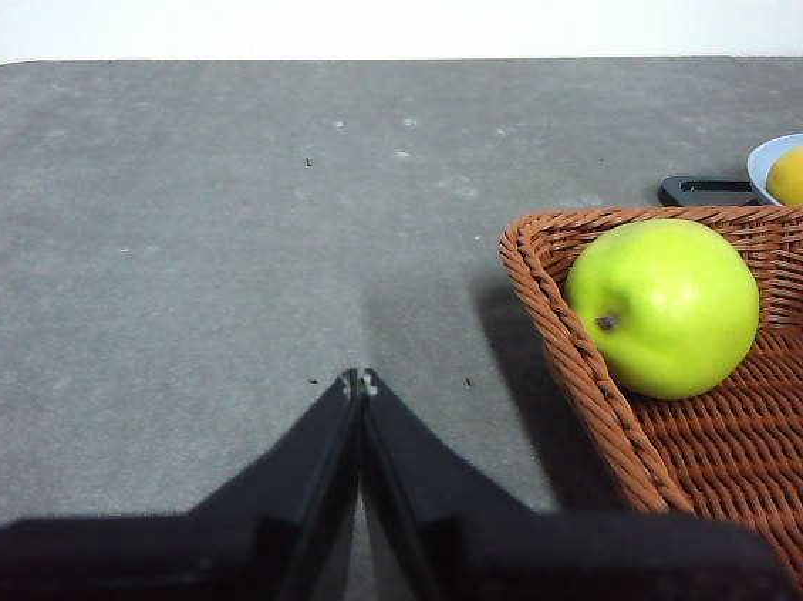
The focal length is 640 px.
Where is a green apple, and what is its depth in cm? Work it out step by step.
Location: (663, 294)
Opposite edges: (623, 227), (717, 382)
Apparent size = sqrt((717 - 623)^2 + (382 - 227)^2) = 181 px
True size ≈ 7.0 cm
Distance = focal length * true size / apparent size = 640 * 7.0 / 181 = 24.8 cm
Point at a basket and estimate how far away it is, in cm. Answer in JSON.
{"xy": [719, 452], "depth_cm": 25.9}
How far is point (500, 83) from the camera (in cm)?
69.1
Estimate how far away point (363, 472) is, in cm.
11.5
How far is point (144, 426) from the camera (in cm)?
28.0
